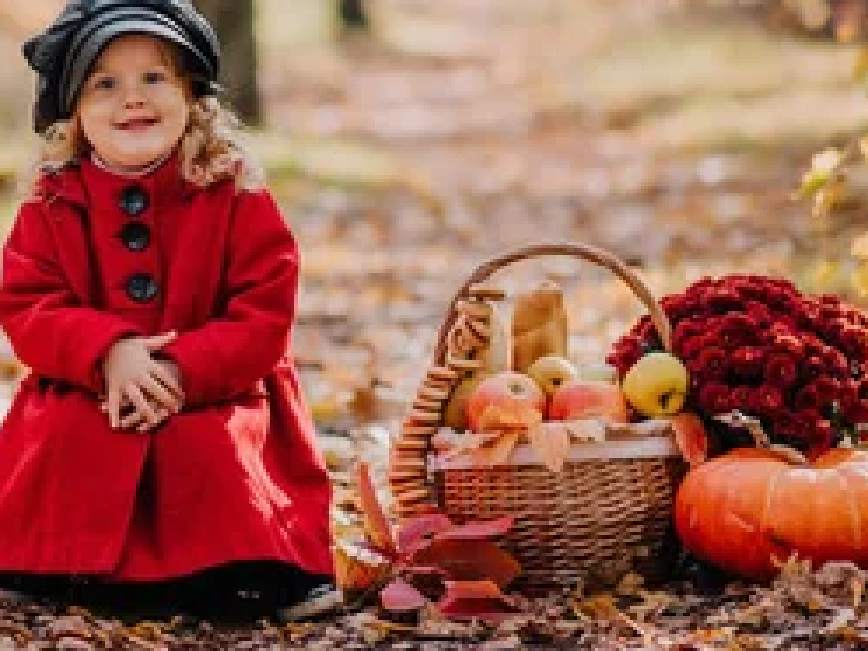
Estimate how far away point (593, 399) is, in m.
5.609
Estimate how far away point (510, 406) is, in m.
5.480
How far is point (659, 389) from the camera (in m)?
5.594
